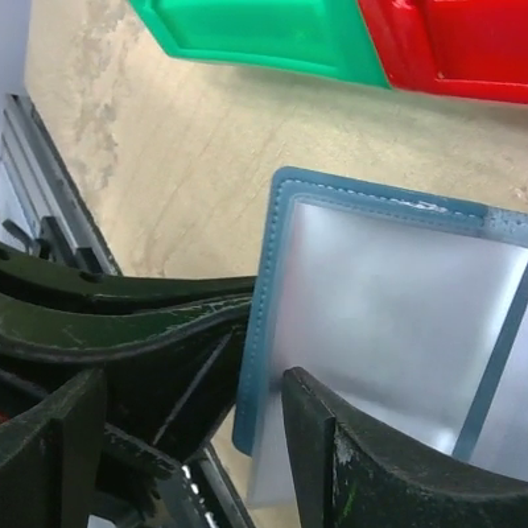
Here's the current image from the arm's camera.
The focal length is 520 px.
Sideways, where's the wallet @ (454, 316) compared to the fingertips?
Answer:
That's 6.8 cm to the right.
